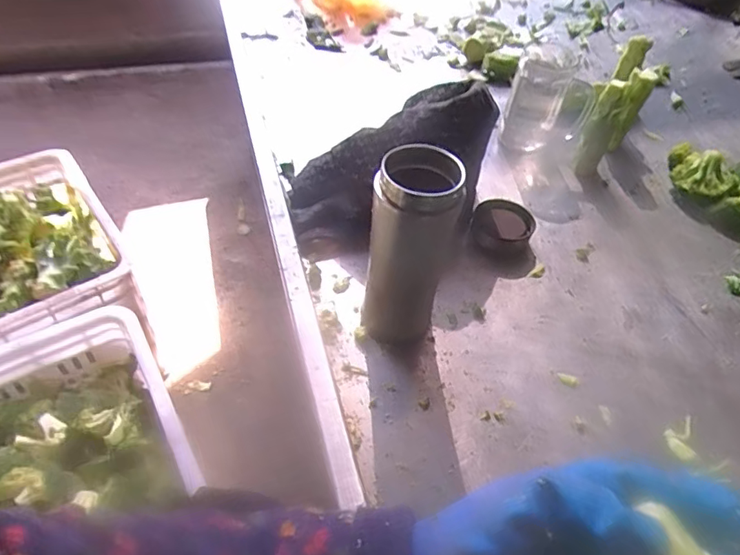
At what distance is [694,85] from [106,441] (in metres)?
1.084

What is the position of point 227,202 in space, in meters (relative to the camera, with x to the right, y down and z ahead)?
(-0.357, -0.188, 1.288)

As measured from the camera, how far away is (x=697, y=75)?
0.947 m

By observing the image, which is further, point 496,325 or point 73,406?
point 73,406

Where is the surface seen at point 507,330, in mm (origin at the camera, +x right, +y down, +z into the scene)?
(143, 55, 536)

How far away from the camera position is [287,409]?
91.1cm

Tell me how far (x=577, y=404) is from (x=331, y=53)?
0.719 metres

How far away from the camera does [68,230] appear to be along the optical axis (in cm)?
85.8

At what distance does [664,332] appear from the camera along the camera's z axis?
549 millimetres

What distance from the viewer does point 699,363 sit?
0.528m

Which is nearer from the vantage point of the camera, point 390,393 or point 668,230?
point 390,393

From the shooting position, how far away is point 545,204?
0.679 metres

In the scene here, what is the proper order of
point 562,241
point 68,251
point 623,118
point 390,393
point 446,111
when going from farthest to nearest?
1. point 68,251
2. point 623,118
3. point 562,241
4. point 446,111
5. point 390,393

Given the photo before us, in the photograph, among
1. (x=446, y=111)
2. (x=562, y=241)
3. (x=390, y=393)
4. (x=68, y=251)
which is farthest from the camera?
(x=68, y=251)

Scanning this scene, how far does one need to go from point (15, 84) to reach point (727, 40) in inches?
71.67

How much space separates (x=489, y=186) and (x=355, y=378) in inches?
14.18

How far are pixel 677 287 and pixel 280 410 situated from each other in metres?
0.643

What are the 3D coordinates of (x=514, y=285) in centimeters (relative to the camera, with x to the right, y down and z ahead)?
(16.2, 0.9, 57.8)

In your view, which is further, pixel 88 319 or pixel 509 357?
pixel 88 319

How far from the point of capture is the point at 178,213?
127.3cm

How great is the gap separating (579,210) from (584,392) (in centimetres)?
28.1

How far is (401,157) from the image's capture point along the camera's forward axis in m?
0.415

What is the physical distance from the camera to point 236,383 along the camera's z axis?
934 mm
